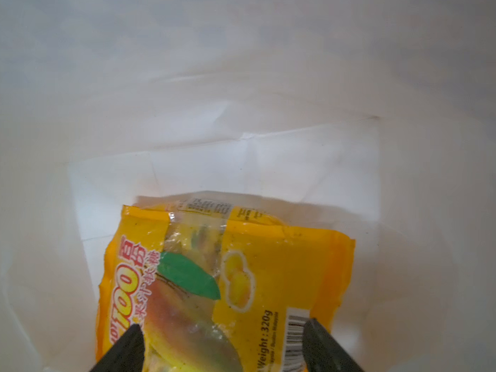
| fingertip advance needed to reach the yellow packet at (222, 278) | 3.8 cm |
